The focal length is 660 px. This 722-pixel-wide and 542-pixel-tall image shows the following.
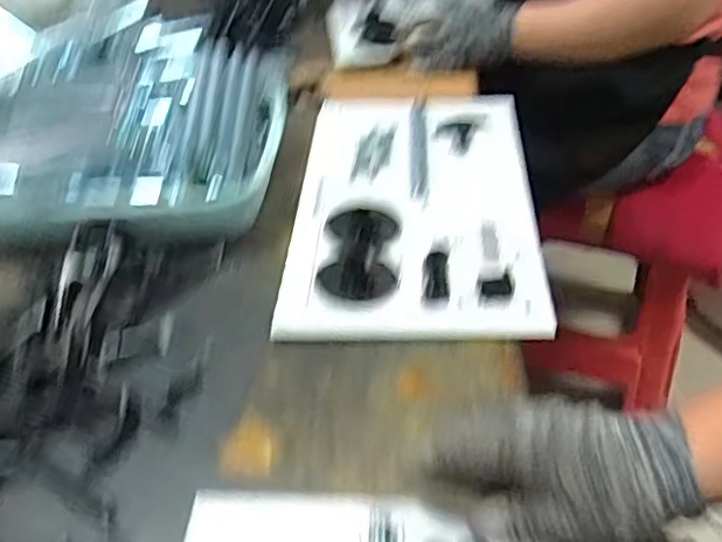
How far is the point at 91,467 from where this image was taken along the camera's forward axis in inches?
17.79

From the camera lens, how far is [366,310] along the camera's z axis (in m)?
0.542

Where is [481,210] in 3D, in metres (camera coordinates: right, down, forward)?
(0.115, -0.057, 0.630)

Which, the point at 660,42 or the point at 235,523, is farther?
the point at 660,42

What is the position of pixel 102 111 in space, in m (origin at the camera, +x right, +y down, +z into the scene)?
(-0.256, -0.158, 0.656)

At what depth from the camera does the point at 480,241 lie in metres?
0.602

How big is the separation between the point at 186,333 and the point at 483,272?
25.2 cm

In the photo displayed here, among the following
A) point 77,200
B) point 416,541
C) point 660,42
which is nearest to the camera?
point 416,541

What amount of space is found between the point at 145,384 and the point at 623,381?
0.928 meters

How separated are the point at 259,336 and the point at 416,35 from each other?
1.565 feet

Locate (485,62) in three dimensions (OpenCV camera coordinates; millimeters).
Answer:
(158, -265, 841)

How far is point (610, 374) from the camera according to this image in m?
1.171

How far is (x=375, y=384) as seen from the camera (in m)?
0.506

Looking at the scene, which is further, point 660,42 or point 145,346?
point 660,42

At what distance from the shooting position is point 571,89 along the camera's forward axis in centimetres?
86.5

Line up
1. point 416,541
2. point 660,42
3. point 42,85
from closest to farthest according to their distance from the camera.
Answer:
point 416,541, point 42,85, point 660,42

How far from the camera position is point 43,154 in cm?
61.6

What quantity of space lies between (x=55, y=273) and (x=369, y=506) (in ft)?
1.134

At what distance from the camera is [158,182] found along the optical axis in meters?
0.597

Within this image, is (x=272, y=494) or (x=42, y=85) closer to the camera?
(x=272, y=494)

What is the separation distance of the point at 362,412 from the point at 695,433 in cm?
22.1

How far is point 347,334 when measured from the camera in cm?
53.5

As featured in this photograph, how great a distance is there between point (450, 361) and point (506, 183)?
0.227 metres
